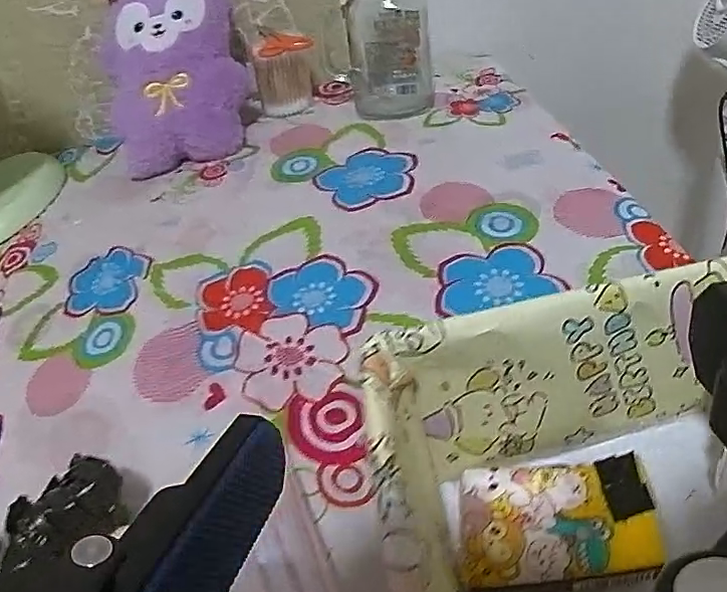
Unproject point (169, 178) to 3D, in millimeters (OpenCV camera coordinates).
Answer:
(-184, -103, 548)

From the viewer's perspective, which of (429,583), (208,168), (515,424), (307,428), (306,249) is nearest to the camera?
(429,583)

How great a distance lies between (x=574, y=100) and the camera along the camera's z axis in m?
0.73

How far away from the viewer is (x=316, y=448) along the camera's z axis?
0.985ft

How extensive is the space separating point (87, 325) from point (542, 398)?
31.8 cm

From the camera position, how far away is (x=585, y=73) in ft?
2.34

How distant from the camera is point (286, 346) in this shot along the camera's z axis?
358 millimetres

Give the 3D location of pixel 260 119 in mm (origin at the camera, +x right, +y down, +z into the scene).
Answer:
(-111, -176, 613)

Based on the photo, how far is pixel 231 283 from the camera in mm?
412

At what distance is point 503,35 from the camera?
668mm

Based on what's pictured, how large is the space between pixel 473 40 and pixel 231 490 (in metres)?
0.67

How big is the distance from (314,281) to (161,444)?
0.473 feet

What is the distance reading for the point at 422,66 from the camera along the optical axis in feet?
1.75

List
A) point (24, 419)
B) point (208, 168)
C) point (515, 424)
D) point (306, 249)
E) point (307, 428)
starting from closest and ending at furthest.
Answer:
point (515, 424) → point (307, 428) → point (24, 419) → point (306, 249) → point (208, 168)

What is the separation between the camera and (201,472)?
0.10 metres

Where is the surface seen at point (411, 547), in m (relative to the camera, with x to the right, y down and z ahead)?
(0.009, 0.064, 0.149)

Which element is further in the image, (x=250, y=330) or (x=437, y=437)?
(x=250, y=330)

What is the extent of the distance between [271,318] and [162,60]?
0.29 m

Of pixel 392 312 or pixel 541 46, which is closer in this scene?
pixel 392 312

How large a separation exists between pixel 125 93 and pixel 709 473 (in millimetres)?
544

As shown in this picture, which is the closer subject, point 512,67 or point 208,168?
point 208,168

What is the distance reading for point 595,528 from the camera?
204mm

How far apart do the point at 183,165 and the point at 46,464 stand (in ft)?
1.07
